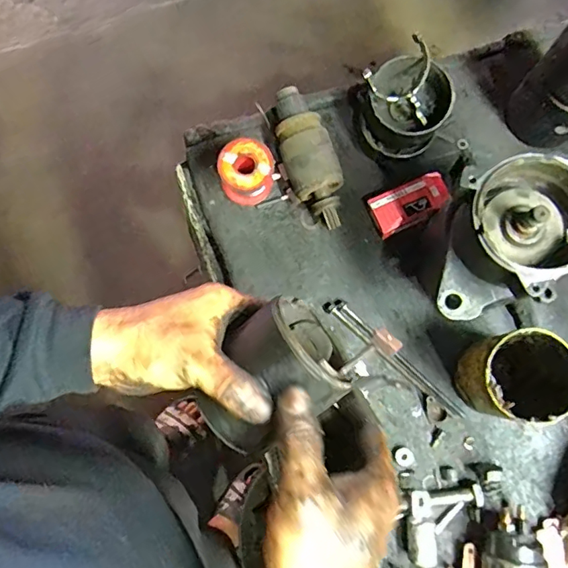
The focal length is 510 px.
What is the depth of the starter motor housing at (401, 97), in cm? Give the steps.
Endpoints: (362, 136), (447, 73)
Physical size ~ 10.7 cm
Apparent size = sqrt((447 - 362)**2 + (136 - 73)**2) = 106 px
Depth = focal length * physical size / apparent size = 510 * 10.7 / 106 = 51.5 cm
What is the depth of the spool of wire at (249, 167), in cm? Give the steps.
Endpoints: (245, 137), (245, 206)
Physical size ~ 7.1 cm
Apparent size = 206 - 137 = 69 px
Depth = focal length * physical size / apparent size = 510 * 7.1 / 69 = 52.5 cm
